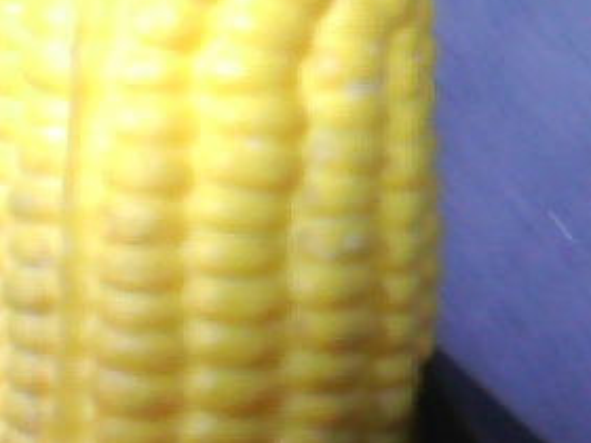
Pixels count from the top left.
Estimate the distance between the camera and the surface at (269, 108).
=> 83 mm
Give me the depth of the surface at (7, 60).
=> 87 mm
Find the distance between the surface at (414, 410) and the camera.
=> 103 mm
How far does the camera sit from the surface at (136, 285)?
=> 83 mm
